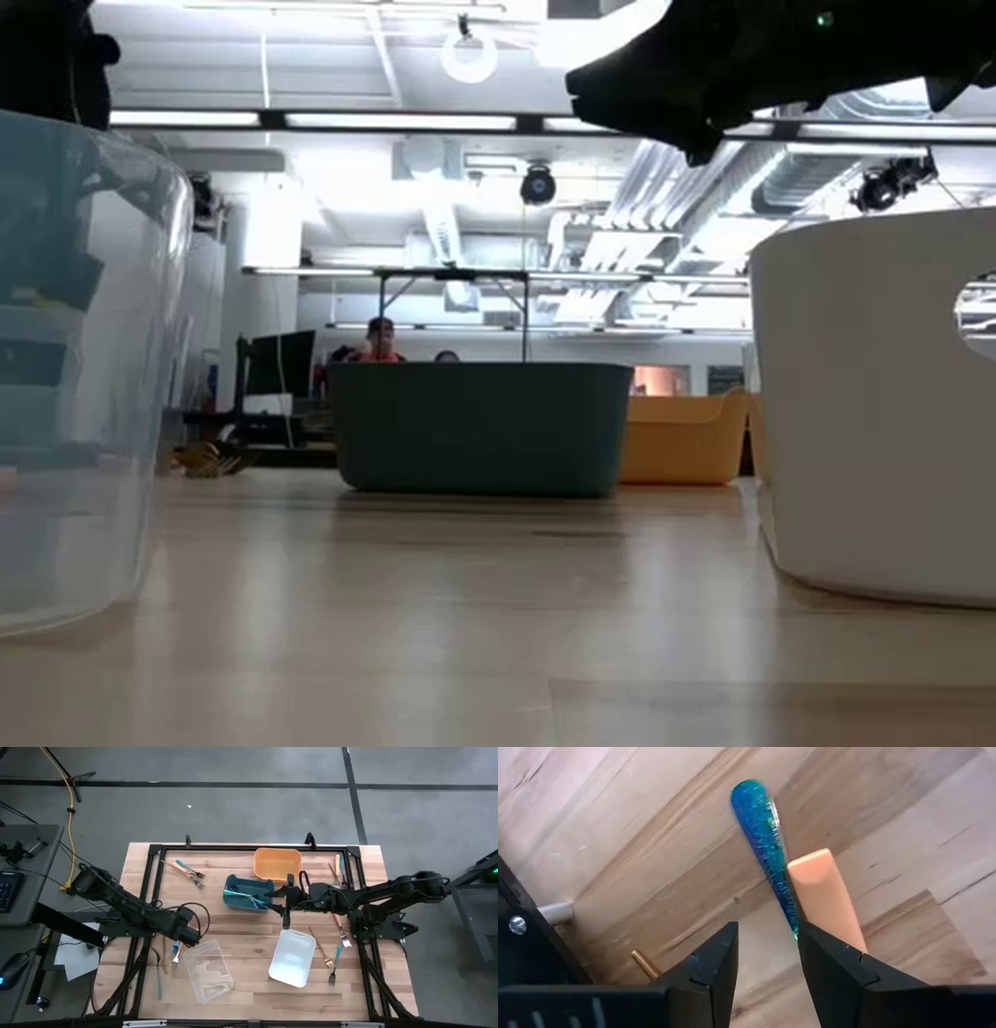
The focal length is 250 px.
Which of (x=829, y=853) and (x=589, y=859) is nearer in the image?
(x=829, y=853)

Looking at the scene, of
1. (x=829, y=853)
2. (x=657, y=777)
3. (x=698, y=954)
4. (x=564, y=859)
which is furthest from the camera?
(x=564, y=859)

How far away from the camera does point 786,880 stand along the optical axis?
0.374 feet

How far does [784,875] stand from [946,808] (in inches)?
2.79

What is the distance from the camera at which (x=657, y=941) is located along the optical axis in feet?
0.464

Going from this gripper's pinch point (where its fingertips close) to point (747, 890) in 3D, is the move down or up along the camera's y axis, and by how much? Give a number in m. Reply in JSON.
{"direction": "up", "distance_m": 0.019}

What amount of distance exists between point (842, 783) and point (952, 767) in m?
0.042

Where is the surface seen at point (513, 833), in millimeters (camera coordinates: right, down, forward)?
(-140, -33, 148)

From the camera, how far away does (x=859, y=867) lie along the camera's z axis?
0.113 meters

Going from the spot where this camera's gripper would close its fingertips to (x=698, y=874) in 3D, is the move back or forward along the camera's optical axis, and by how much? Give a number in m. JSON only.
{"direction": "forward", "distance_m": 0.020}

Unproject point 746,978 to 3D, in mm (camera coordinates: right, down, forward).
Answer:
(-1, 47, 134)

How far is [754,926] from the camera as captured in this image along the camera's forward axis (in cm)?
12.8

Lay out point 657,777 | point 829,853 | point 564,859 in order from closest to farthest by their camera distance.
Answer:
point 829,853 → point 657,777 → point 564,859

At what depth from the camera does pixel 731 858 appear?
0.124 m

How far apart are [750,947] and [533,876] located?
138 mm

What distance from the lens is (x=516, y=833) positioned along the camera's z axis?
14.8 centimetres

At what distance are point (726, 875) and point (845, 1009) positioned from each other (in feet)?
0.262

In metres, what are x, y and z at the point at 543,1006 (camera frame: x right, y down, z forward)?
(-0.029, 0.016, 0.035)

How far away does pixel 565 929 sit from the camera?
154 mm

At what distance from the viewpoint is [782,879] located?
11.5 cm

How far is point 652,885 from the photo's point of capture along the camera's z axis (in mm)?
136

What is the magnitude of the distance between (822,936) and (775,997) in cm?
6.1

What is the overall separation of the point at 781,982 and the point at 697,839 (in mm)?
85

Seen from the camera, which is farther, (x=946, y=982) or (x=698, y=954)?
(x=946, y=982)

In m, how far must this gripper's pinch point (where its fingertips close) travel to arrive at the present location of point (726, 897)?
0.032

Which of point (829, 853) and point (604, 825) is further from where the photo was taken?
point (604, 825)

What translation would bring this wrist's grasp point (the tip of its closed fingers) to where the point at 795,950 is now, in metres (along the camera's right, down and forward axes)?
(0.013, 0.012, 0.017)
